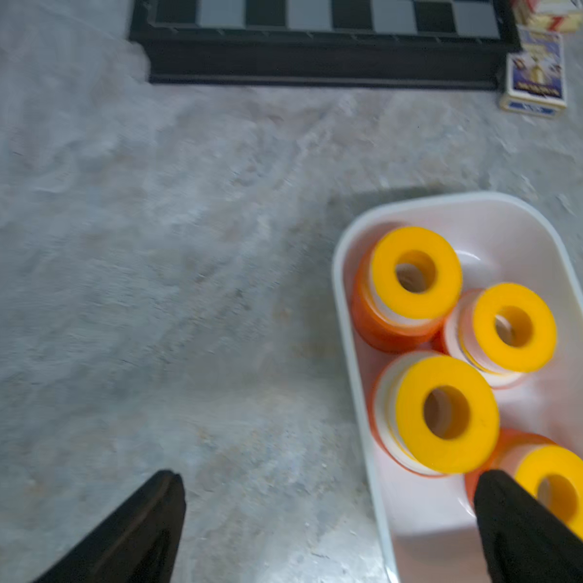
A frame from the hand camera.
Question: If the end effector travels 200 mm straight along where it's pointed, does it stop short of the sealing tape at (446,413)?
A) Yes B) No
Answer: B

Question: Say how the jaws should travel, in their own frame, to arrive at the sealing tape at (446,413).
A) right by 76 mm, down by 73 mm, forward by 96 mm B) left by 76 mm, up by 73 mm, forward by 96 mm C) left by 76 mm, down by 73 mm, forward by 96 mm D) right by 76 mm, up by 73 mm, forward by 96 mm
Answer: A

